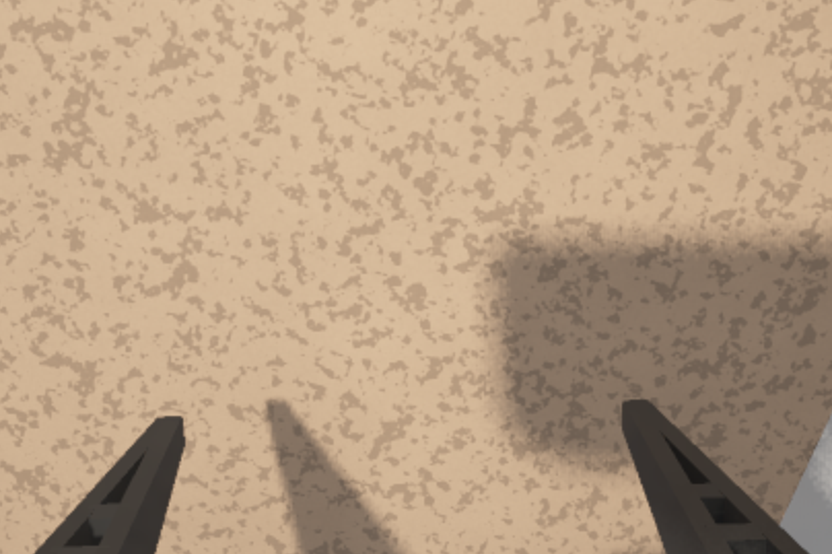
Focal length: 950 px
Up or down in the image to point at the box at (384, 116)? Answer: up
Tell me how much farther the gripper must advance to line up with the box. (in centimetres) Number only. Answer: 3.4
